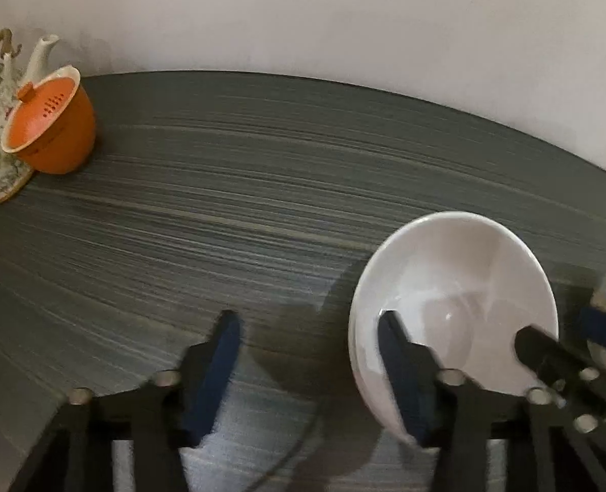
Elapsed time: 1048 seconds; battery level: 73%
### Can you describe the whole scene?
A white bowl sits on a dark grey, streaked table with a curved edge, and black gripper fingers reach in from the bottom. At the upper left is an orange lidded container beside a pale object with a spout. A plain light surface lies beyond the table.

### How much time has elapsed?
The elapsed time is 1048 seconds.

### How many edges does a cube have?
Twelve edges

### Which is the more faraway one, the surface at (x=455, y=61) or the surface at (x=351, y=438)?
The surface at (x=455, y=61)

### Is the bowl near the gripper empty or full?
The bowl looks empty.

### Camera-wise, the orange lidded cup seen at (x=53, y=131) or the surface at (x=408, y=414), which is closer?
The surface at (x=408, y=414)

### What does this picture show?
It shows black gripper fingers close to a white bowl on a dark table, with an orange lidded container at the upper left.

